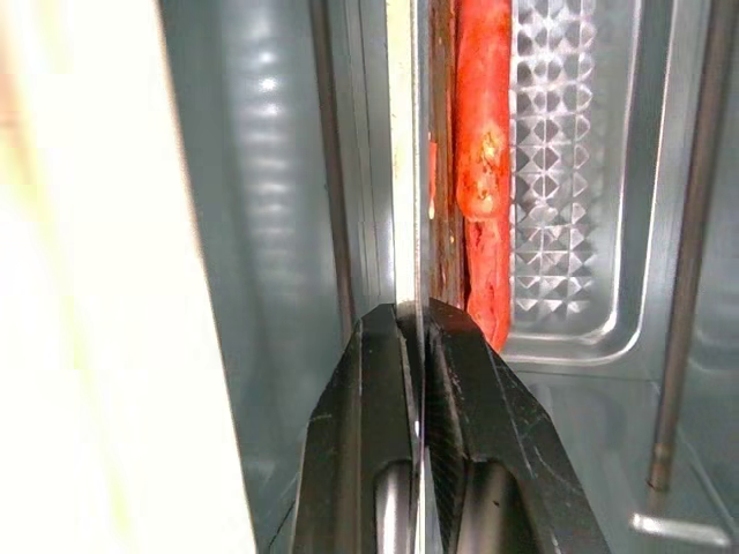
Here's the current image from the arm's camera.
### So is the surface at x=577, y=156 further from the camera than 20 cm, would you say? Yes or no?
Yes.

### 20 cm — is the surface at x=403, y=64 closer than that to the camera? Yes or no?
Yes.

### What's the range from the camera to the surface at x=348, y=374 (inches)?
Approximately 2.7 in.

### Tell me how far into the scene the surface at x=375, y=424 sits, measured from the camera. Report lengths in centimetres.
Approximately 6.1 cm.

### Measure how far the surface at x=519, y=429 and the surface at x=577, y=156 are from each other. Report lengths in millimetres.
Approximately 239 mm.

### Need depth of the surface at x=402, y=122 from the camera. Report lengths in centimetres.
Approximately 7.7 cm.

